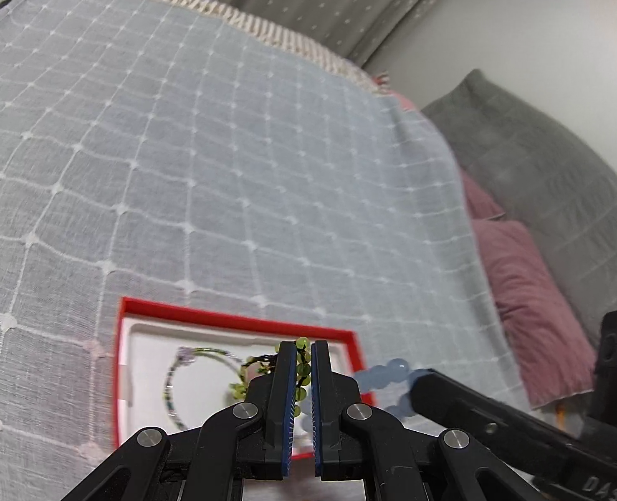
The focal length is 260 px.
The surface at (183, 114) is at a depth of 433 millimetres.
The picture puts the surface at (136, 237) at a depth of 244 millimetres.
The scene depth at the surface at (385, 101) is 816 millimetres.
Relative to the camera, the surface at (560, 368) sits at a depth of 477 millimetres.
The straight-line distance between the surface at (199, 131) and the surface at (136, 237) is 252 millimetres.
